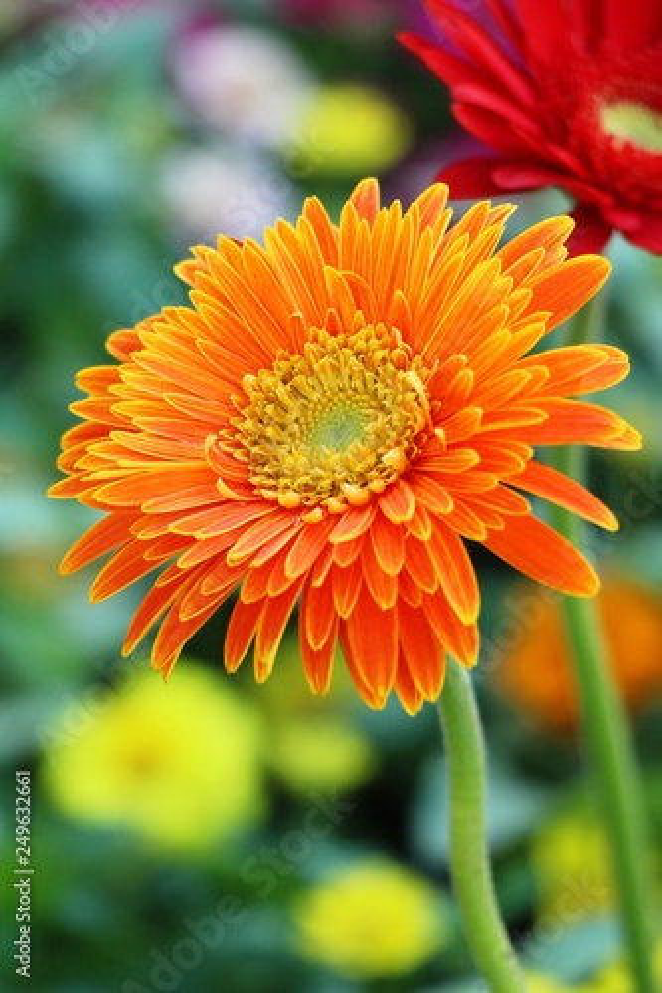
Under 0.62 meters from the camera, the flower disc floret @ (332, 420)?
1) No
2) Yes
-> 2)
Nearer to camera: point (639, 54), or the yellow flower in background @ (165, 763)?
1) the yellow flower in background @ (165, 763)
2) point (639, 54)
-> 2)
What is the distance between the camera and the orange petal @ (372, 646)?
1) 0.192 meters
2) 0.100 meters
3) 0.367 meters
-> 3)
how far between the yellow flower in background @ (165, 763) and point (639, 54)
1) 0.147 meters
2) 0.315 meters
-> 2)
